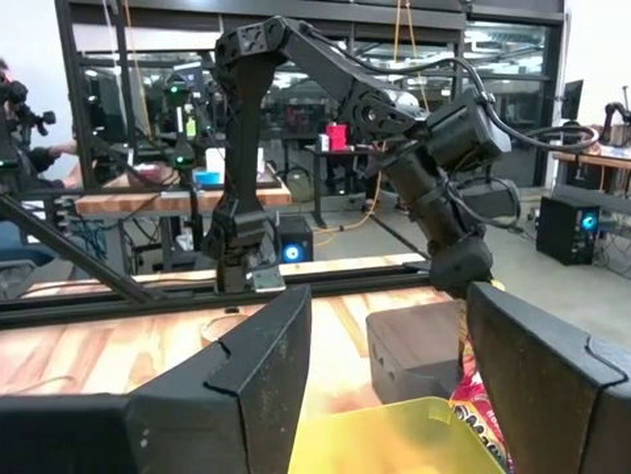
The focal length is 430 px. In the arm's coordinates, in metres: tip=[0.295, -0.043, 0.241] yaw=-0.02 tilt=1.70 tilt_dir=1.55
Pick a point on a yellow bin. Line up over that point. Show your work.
Yellow bin: at (400, 439)
Going straight down, the gripper lands: below the picture
Error right in the picture: about 0.021 m
Error up in the picture: about 0.221 m
Picture right, in the arm's axes = (cos(yaw), sin(yaw)) = (cos(-0.02), sin(-0.02)) = (1.000, -0.020)
Picture up, in the arm's axes = (-sin(yaw), cos(yaw)) = (0.020, 1.000)
Move = error right * picture right + error up * picture up = 0.021 * (1.000, -0.020) + 0.221 * (0.020, 1.000) = (0.025, 0.221) m
Target = tip + move = (0.295, -0.043) + (0.025, 0.221) = (0.320, 0.178) m
Length of the move = sqrt(0.025^2 + 0.221^2) = 0.222 m
Lined up before the move (within 0.02 m)? 0.222 >= 0.02, so no
